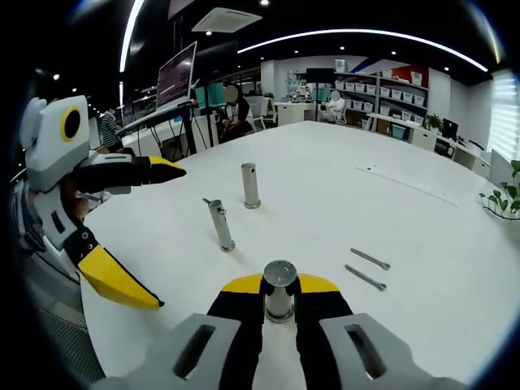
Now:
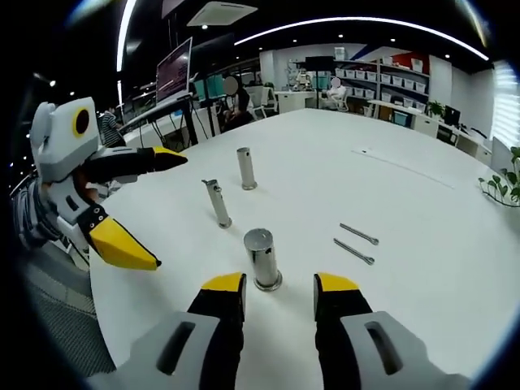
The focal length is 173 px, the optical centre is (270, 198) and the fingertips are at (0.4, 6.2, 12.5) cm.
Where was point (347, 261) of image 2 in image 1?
[358, 287]
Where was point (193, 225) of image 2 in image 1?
[192, 246]
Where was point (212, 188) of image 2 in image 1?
[215, 209]
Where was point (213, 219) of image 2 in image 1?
[214, 241]
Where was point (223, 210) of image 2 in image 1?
[226, 232]
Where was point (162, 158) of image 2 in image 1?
[159, 170]
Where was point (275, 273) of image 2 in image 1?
[289, 305]
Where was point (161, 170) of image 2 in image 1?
[157, 182]
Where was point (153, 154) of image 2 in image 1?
[148, 165]
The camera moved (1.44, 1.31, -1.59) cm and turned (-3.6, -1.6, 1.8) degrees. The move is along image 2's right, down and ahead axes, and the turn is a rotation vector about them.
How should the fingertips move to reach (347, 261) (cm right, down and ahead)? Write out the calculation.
Same point in image 1: (358, 287)
Lens distortion: too large to triangulate
Depth ~ 15.4 cm
Right of the camera ~ 7.8 cm
Down from the camera ~ 6.3 cm
From the fingertips = (right, down, depth) - fingertips = (7.8, 6.3, 15.4) - (0.4, 6.2, 12.5) = (7.4, 0.1, 2.9) cm
Is that point where the fingertips would close? no
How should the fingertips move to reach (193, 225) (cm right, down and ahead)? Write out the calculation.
Same point in image 1: (192, 246)
Lens distortion: too large to triangulate
Depth ~ 21.4 cm
Right of the camera ~ -10.3 cm
Down from the camera ~ 3.6 cm
From the fingertips = (right, down, depth) - fingertips = (-10.3, 3.6, 21.4) - (0.4, 6.2, 12.5) = (-10.7, -2.6, 8.9) cm
Is that point where the fingertips would close? no
